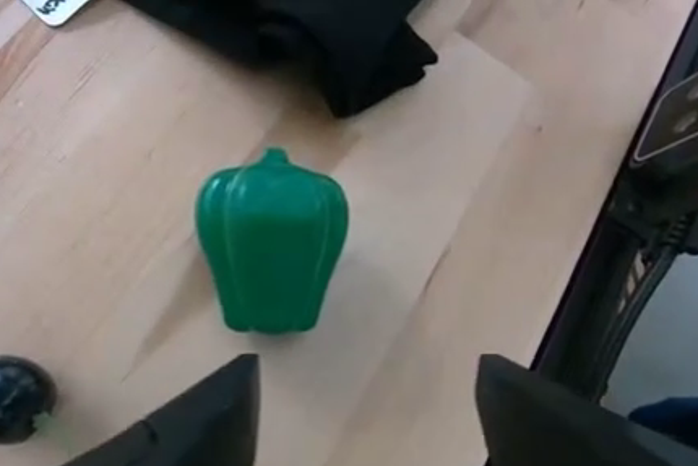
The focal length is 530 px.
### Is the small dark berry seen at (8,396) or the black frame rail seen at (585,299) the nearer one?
small dark berry

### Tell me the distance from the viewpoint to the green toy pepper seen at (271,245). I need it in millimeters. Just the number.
151

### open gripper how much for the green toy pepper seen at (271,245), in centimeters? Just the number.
4.4

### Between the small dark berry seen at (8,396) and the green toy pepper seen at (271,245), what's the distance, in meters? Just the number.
0.085

